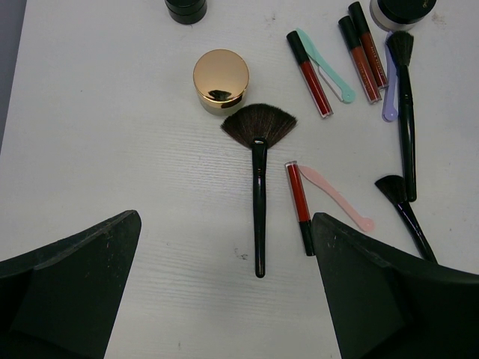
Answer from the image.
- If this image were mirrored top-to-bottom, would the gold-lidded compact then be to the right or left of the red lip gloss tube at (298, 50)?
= left
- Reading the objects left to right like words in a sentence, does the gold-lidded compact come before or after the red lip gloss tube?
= before
